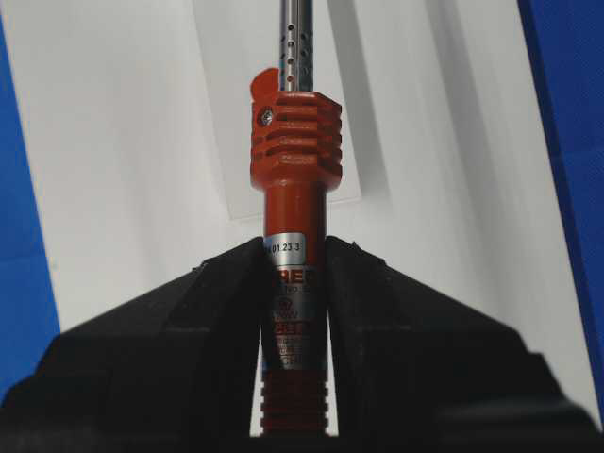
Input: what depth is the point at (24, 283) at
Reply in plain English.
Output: Approximately 0.275 m.
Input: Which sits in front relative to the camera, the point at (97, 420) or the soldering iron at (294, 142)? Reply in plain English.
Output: The point at (97, 420) is closer to the camera.
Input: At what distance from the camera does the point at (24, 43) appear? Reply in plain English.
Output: That's 0.274 m.
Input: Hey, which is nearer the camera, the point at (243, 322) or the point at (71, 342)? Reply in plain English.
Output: The point at (71, 342) is closer to the camera.
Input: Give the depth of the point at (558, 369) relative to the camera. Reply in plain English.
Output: 0.253 m or so.
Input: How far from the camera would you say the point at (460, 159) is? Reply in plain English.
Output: Maybe 0.258 m.
